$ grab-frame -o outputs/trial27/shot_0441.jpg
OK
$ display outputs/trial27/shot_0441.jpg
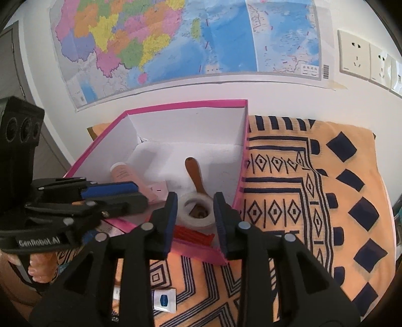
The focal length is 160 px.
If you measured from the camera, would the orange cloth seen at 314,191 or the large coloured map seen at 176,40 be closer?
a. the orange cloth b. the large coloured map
a.
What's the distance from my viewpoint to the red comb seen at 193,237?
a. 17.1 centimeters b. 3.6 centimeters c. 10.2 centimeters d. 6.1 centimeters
a.
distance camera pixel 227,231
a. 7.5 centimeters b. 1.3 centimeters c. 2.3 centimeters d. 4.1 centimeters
a.
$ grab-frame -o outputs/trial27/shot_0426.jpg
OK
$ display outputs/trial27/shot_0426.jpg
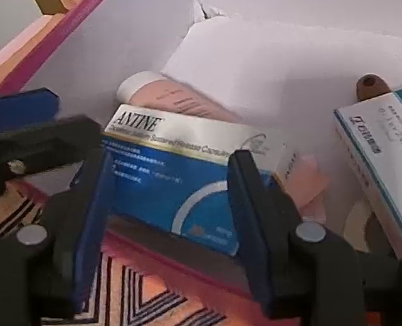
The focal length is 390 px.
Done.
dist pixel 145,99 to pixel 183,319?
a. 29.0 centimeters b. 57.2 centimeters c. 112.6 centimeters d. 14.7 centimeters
d.
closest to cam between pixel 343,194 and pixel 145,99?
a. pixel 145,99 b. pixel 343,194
b.
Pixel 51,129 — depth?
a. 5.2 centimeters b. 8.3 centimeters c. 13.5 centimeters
c.
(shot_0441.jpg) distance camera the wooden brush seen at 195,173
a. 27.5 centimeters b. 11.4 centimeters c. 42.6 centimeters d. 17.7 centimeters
a.
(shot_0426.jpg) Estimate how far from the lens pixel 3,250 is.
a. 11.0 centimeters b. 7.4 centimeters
b.
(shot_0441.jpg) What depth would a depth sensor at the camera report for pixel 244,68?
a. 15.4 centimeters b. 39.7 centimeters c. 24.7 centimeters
c.
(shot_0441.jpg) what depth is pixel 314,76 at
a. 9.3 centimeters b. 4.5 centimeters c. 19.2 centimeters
c.
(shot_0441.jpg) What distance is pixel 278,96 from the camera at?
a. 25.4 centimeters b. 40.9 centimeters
a.
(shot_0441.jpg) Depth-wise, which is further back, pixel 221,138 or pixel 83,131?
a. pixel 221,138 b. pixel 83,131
b.
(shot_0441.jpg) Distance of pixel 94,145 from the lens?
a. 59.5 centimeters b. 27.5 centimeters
b.
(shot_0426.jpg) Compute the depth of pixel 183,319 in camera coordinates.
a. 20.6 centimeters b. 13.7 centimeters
a.
